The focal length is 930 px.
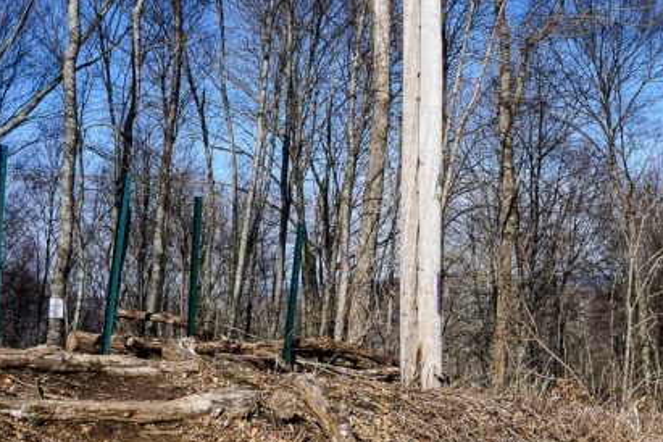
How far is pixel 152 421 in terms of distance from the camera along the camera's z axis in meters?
5.76

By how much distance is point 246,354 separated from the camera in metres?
8.36

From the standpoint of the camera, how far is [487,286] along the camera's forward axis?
21.6 metres

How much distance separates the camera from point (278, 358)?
27.1 ft

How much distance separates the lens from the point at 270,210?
2752cm

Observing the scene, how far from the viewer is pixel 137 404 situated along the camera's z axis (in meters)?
5.77

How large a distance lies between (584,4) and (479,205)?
4215 millimetres

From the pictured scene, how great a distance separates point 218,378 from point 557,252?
55.0 ft

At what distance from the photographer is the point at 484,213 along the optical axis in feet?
65.1

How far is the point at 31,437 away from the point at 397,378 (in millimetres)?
4177

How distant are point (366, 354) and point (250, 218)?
15413mm

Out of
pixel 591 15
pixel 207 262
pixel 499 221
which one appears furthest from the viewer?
pixel 207 262

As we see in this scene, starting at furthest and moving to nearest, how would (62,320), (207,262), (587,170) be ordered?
1. (207,262)
2. (587,170)
3. (62,320)

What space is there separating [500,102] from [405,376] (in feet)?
29.5

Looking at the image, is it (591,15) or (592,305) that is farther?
(592,305)

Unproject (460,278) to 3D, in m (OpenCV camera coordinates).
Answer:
(3.13, 1.38, 22.26)

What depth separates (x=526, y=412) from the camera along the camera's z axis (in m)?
7.46

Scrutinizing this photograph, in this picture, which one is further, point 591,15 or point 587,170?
point 587,170

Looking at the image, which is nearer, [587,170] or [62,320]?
[62,320]

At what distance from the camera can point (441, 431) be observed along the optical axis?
621 cm

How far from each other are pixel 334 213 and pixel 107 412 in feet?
67.5

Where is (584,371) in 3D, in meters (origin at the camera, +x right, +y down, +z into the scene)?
(4.57, 2.70, 16.18)

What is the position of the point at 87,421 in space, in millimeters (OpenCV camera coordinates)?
(-1395, 1184, 5611)
